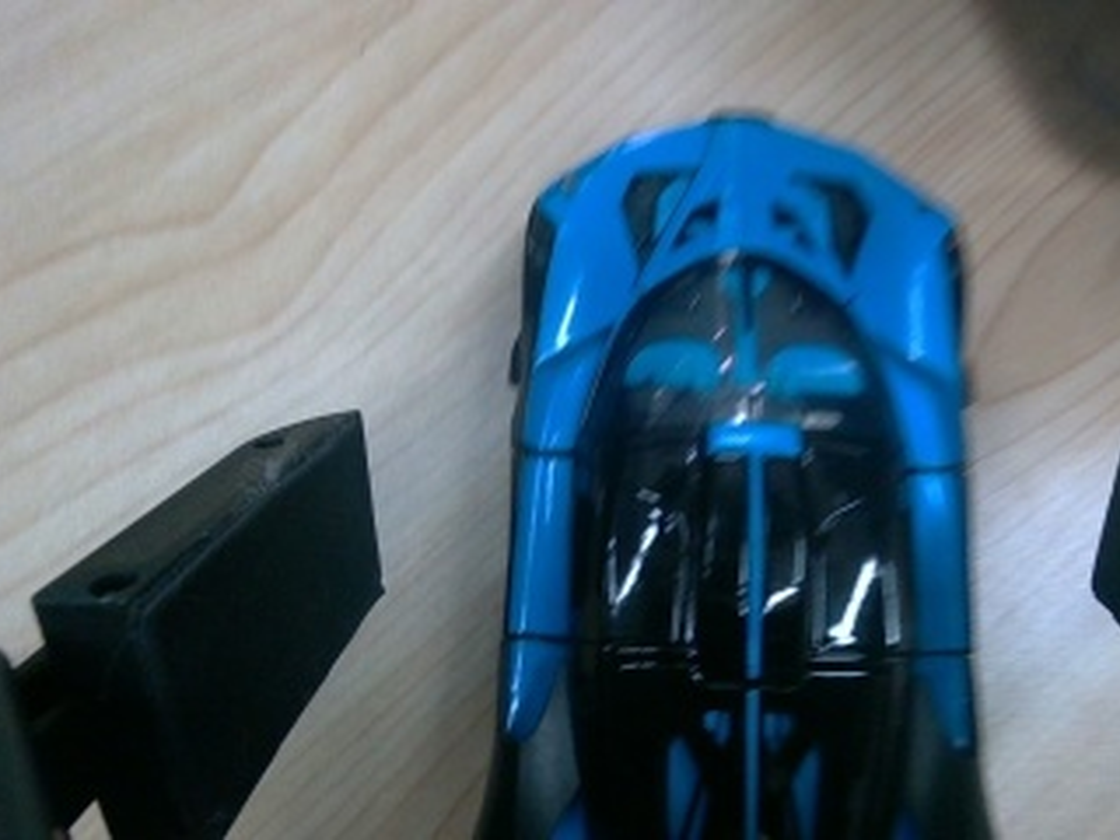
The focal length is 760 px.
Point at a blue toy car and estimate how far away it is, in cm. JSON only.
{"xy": [740, 694], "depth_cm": 9.1}
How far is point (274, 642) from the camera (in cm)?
7.3
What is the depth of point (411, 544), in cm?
12.6
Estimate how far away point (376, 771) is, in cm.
11.7
